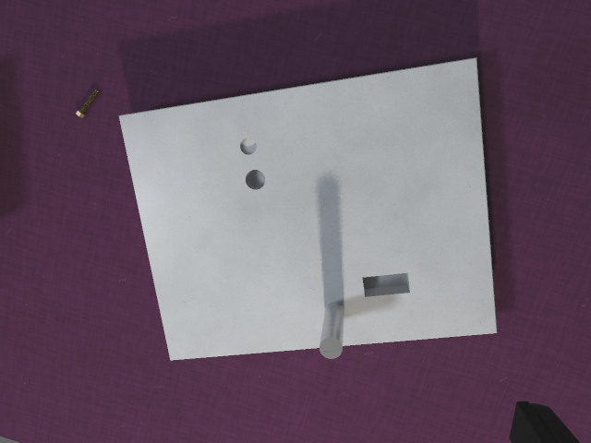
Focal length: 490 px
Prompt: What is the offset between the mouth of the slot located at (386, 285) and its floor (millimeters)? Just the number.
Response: 14

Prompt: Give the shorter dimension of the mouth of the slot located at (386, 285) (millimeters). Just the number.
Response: 12

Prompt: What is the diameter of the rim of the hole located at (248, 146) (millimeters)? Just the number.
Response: 10

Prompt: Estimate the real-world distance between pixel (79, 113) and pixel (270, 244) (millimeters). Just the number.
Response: 149

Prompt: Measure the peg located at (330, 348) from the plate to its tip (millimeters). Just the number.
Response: 49

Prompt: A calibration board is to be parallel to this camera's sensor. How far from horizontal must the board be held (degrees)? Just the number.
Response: 14

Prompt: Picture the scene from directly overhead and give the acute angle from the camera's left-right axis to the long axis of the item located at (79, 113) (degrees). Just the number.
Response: 48

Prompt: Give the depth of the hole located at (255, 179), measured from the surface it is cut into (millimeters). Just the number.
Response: 9

